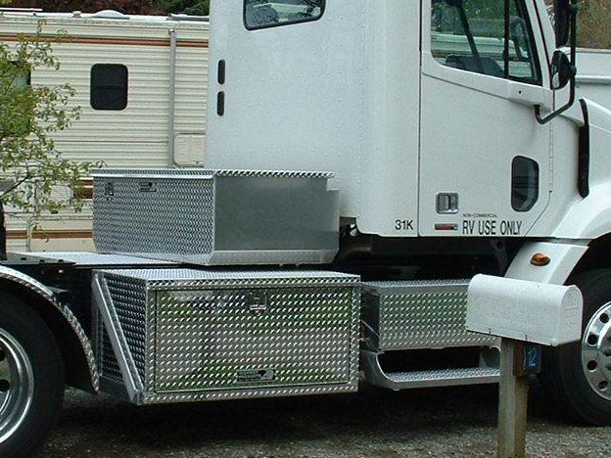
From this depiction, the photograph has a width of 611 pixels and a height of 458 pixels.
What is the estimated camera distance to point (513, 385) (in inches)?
242

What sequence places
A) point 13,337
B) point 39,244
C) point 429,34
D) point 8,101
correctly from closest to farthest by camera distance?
point 13,337, point 429,34, point 8,101, point 39,244

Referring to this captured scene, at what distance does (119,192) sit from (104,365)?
1.51m

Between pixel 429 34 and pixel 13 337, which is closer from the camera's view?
pixel 13 337

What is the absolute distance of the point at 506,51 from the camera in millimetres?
7892

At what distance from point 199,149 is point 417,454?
25.6 ft

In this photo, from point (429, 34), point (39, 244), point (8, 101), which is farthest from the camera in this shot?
point (39, 244)

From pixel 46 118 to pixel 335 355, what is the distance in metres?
4.97

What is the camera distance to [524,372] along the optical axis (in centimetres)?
617

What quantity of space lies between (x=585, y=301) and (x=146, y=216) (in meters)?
2.75

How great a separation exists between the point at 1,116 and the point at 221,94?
8.25 feet

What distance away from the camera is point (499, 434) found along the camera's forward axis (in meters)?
6.17

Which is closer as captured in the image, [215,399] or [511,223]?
[215,399]

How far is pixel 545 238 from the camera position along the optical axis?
26.9 feet

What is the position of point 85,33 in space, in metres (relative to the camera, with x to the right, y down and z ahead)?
(-2.40, -2.13, 13.86)

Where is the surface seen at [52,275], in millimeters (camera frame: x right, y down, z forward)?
(-1372, 254, 6905)

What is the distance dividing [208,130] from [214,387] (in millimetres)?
2741

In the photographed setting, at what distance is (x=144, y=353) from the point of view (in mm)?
6607

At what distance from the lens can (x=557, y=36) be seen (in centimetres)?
794

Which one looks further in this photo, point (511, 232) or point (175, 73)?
point (175, 73)

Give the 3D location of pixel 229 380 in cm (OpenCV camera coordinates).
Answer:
(-41, 81, 686)

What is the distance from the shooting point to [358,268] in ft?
26.2

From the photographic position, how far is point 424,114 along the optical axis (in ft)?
24.7
